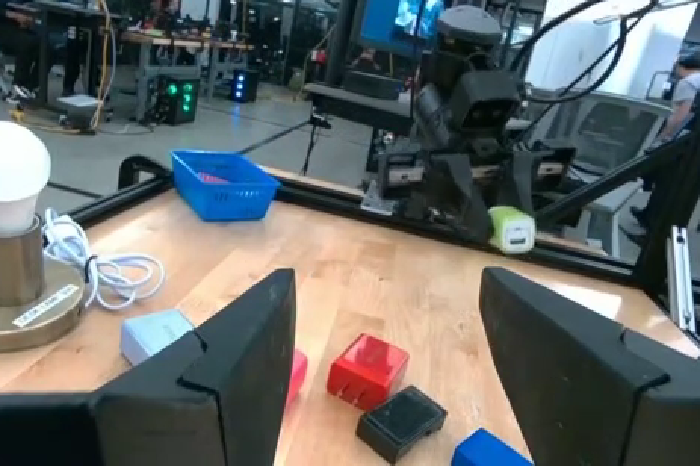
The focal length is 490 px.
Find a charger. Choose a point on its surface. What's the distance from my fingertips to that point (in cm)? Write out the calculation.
Where the fingertips would meet: pixel (386, 284), depth ≈ 11.0 cm
Charger: pixel (511, 233), depth ≈ 37.8 cm
Ahead = object depth - fingertip depth = 37.8 - 11.0 = 26.8 cm
Right of the fingertips ≈ 12.2 cm
Down from the fingertips ≈ 0.8 cm
Total distance = √(ahead² + right² + down²) = √(26.8² + 12.2² + 0.8²) = 29.5 cm
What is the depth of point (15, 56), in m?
3.613
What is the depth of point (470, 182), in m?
0.409
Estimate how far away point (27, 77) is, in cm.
367.9
